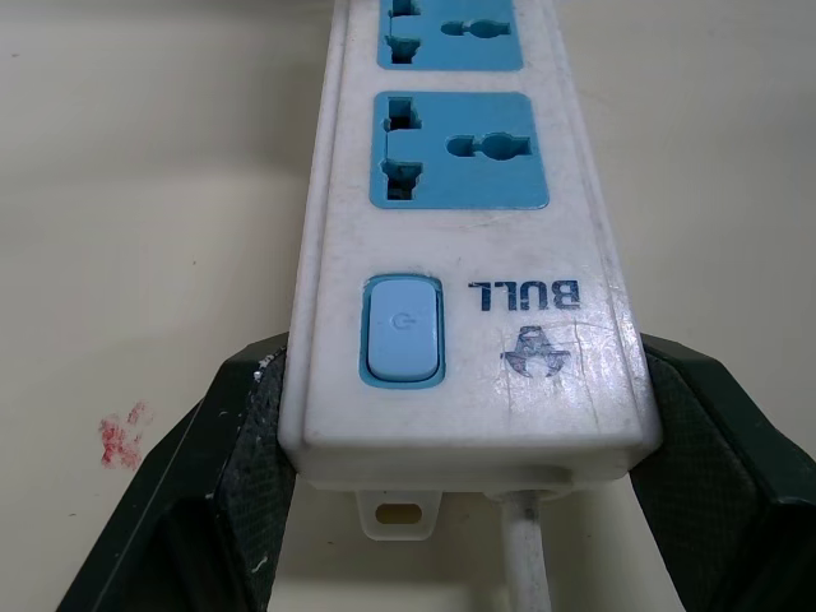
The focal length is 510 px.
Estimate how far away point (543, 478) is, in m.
0.079
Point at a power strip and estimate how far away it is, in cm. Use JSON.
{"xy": [466, 353], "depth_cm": 7.7}
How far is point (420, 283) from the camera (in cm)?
8.2
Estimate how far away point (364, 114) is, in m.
0.102
